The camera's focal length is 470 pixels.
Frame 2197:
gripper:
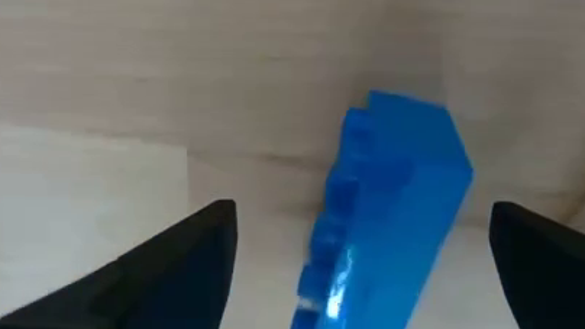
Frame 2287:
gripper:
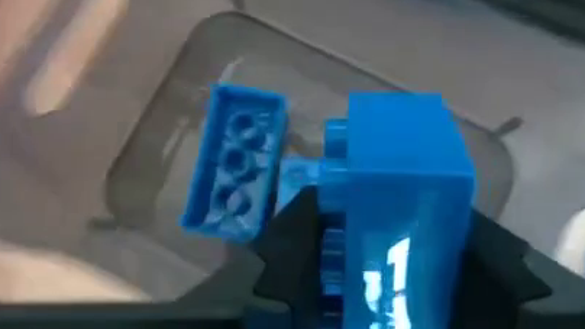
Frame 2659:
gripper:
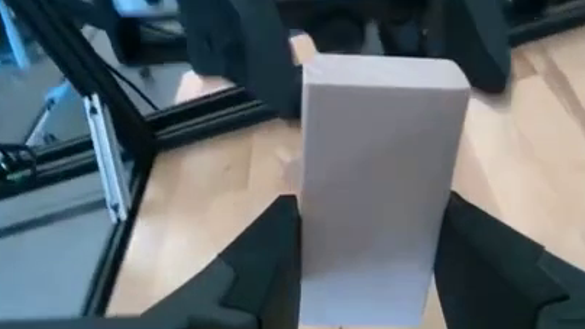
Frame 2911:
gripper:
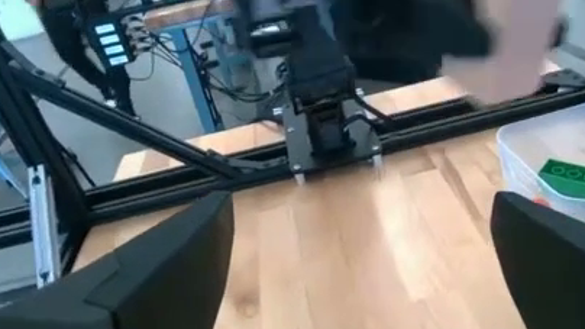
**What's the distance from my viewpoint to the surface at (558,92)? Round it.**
63 centimeters.

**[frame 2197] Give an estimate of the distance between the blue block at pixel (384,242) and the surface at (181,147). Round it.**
6 centimeters.

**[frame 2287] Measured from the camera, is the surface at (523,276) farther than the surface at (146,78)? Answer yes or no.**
No.

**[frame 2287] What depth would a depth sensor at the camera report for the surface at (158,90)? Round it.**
23 centimeters.

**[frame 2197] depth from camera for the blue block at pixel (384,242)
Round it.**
9 centimeters.

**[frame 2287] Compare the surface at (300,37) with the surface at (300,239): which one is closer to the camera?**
The surface at (300,239).

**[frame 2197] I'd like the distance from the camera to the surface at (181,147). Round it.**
13 centimeters.

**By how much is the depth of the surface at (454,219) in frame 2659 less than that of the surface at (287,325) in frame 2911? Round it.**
35 centimeters.

